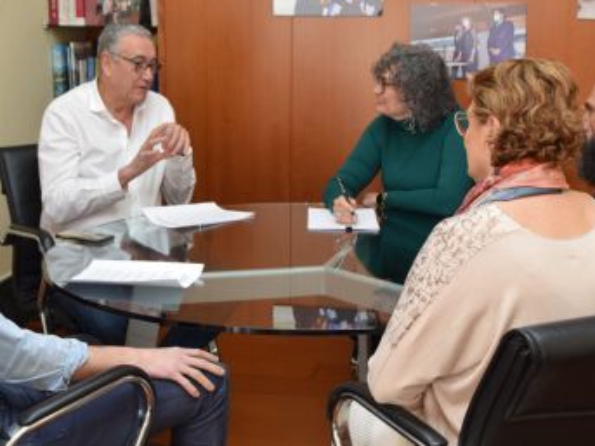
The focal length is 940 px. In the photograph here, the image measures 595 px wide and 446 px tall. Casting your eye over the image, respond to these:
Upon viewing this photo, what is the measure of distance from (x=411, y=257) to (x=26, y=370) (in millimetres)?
1115

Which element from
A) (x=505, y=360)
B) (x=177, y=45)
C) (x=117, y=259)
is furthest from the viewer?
(x=177, y=45)

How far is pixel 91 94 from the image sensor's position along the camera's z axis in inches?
132

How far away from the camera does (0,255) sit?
428 centimetres

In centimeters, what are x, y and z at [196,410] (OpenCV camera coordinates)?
(-22, 41, 204)

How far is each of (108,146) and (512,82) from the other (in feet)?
6.38

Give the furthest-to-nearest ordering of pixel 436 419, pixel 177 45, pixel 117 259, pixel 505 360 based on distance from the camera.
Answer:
1. pixel 177 45
2. pixel 117 259
3. pixel 436 419
4. pixel 505 360

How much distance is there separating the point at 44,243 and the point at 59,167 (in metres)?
0.36

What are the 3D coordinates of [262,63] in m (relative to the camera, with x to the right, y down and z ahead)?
(-0.15, -0.70, 4.12)

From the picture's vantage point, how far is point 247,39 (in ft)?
13.5

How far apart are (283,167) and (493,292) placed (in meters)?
2.76

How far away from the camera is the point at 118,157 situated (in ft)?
11.1

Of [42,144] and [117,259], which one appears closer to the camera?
[117,259]

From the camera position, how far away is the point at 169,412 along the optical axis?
6.54ft

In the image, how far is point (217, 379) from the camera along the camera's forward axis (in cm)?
209

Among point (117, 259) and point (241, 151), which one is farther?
point (241, 151)

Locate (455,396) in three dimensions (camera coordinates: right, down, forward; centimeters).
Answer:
(27, 29, 160)

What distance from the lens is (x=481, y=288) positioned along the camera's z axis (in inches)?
59.3

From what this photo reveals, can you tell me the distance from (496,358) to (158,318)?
892 mm

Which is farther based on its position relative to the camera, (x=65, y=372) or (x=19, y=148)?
(x=19, y=148)

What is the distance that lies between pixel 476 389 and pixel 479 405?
0.03 meters

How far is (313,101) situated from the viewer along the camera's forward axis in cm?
413

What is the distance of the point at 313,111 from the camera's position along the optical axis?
4.14 m
